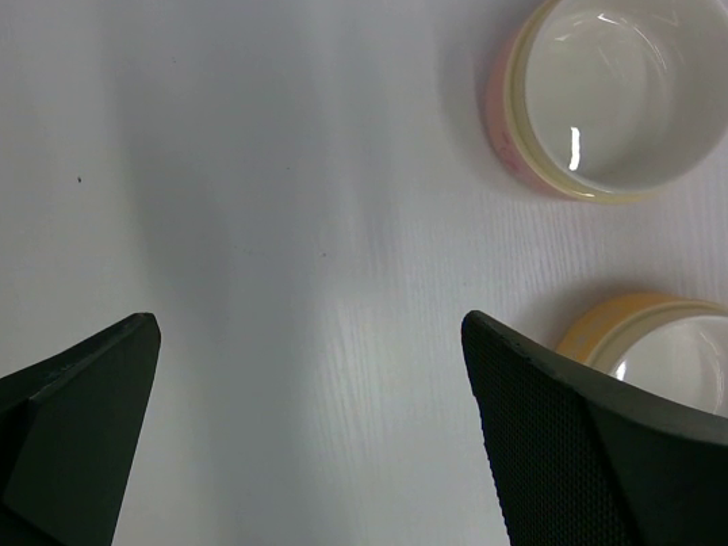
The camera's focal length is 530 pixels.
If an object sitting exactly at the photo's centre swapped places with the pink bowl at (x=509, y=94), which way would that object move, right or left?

Right.

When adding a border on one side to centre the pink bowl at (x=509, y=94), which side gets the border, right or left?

Right.

